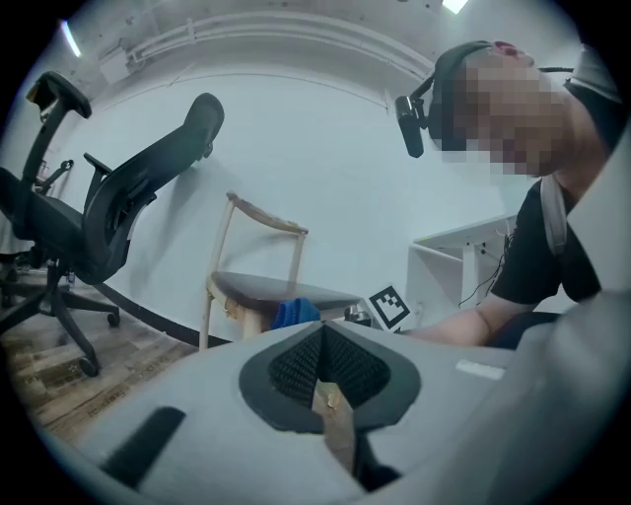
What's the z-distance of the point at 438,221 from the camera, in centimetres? Close to 95.5 centimetres.
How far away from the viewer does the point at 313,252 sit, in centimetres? Looks like 72.5 centimetres.
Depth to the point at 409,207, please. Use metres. Roughly 0.904 metres.
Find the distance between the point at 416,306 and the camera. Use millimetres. Maybe 804 millimetres.
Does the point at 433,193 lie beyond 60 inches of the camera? No.
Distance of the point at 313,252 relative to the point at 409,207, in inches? That's roughly 29.0 inches.
